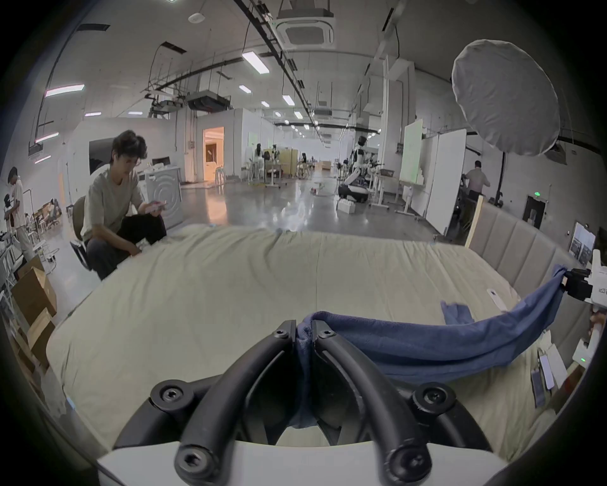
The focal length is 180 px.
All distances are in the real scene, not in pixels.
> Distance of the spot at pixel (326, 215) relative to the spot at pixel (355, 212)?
Around 0.62 m.
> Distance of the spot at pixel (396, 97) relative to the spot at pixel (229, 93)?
Around 5.98 m.
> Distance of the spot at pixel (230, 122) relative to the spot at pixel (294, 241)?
Around 7.12 m.
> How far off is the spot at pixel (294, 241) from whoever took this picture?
Around 0.89 m.
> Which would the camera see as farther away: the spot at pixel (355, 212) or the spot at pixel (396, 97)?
The spot at pixel (396, 97).
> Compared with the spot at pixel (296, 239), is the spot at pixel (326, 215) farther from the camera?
Yes.
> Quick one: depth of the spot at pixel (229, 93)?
Around 4.89 m.
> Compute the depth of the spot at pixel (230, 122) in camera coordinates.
Around 5.54 m.
